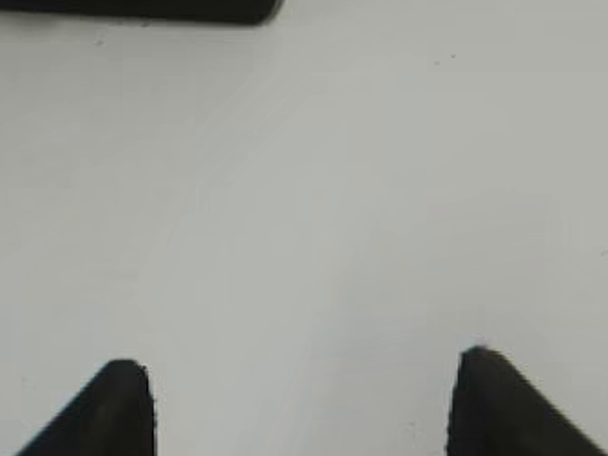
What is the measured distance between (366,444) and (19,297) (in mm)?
157

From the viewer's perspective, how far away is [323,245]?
38.8cm

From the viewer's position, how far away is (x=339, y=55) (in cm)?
45.3

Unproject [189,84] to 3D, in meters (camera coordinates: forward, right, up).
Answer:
(0.442, -0.057, 0.071)

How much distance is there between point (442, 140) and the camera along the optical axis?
0.421m

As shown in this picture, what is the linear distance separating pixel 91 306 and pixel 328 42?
18.5 centimetres

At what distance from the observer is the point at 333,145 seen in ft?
1.376

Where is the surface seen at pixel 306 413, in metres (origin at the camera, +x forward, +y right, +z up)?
(0.344, 0.001, -0.072)

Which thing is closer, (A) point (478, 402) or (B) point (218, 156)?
(A) point (478, 402)

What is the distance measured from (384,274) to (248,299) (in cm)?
5.9

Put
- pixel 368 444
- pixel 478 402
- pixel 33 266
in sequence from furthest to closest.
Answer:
pixel 33 266 > pixel 368 444 > pixel 478 402

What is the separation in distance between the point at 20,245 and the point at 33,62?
109 mm

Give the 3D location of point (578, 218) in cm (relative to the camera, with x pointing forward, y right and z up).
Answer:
(39.6, 12.2, 0.4)

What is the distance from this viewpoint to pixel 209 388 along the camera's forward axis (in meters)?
0.351

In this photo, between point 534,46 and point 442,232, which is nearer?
point 442,232

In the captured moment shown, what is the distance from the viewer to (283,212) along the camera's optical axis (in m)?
0.398

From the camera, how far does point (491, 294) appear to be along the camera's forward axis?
0.374m

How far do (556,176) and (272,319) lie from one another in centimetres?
14.9

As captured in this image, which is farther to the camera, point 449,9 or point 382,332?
point 449,9

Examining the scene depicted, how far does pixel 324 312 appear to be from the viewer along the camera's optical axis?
0.370 m

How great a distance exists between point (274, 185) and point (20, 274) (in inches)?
4.60

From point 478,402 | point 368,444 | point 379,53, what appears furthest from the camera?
point 379,53

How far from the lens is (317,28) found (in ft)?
1.521
